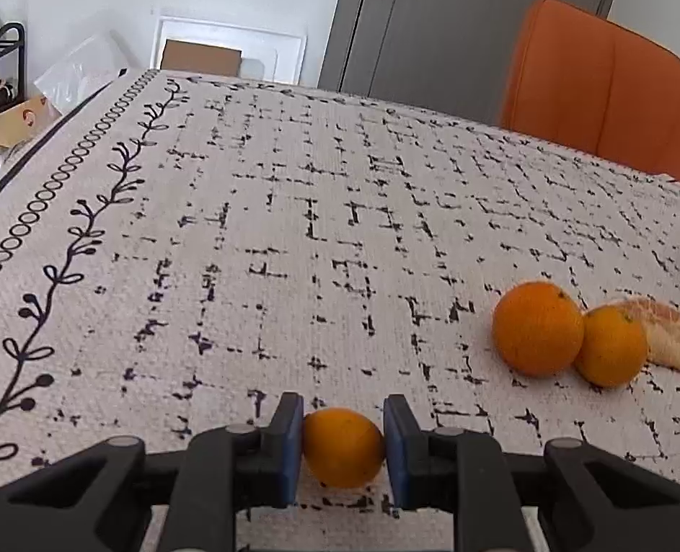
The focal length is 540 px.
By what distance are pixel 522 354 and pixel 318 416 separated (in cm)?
11.1

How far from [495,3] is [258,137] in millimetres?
1499

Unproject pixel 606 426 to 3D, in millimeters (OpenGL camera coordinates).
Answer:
(116, -66, -208)

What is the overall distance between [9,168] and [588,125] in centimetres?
80.7

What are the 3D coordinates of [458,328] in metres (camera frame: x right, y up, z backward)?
(0.054, -0.024, -0.238)

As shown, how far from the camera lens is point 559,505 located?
0.08 metres

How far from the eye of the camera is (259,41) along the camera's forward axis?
60.50 inches

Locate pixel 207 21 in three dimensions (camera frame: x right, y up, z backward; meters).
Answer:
(-0.412, 0.786, -1.497)

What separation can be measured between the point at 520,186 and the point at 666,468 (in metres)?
0.25

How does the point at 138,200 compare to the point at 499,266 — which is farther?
the point at 499,266

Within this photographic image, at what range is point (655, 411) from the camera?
8.75 inches

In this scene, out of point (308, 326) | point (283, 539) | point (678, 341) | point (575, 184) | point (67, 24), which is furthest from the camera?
point (67, 24)

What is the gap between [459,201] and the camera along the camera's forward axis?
0.34 m

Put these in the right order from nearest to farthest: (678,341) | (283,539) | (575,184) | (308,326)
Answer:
(283,539) → (308,326) → (678,341) → (575,184)

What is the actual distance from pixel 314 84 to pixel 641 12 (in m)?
1.10

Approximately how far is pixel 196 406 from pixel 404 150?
28.1 centimetres

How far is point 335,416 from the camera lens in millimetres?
139

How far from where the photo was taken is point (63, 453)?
14.4 centimetres

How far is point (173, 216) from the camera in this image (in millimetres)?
259

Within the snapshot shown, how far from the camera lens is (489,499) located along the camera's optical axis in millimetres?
76

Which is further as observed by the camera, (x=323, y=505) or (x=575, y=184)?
(x=575, y=184)

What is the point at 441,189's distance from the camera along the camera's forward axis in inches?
13.88

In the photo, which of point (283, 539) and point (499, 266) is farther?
point (499, 266)
